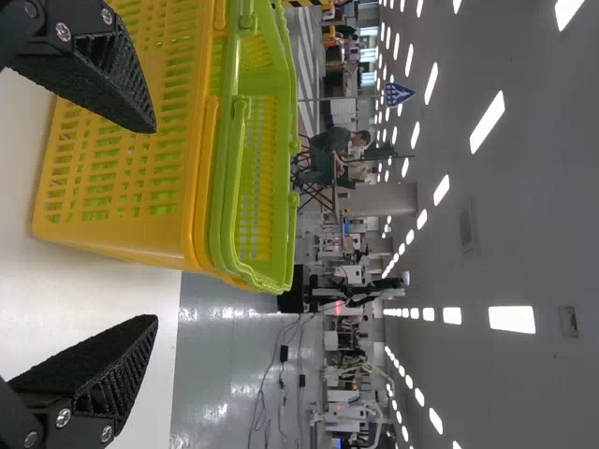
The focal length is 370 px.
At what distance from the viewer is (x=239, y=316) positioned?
311.9cm

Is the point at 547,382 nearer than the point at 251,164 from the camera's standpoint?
No

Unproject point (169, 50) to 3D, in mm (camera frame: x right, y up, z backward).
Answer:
(-126, 163, -344)

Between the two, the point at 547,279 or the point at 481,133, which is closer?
the point at 547,279

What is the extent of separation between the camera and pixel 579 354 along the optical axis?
9.563 ft

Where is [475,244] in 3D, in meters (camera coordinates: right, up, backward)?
(2.407, -0.312, -5.136)

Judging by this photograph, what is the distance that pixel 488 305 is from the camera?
479.2 cm

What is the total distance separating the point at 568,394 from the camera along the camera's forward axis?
3.075m

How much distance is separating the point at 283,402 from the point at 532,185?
12.469ft

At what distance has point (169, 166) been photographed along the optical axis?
1.023 feet

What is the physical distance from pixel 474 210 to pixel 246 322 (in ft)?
11.841

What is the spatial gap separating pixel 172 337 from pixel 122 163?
0.381 m

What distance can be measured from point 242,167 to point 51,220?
0.273 meters

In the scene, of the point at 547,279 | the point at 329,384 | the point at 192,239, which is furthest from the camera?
the point at 329,384

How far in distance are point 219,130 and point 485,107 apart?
5.180 meters

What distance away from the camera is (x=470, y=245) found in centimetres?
537.6

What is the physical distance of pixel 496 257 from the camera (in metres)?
4.491

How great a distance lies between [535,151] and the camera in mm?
3501

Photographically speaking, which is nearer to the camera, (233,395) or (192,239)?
(192,239)

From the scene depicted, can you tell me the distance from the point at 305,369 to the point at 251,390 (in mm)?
3294

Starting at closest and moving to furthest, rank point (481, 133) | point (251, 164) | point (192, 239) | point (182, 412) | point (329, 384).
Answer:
point (192, 239) → point (251, 164) → point (182, 412) → point (481, 133) → point (329, 384)

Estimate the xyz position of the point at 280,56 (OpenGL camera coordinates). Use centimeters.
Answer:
(-3.5, 25.0, -55.3)

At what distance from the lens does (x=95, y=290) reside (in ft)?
1.426
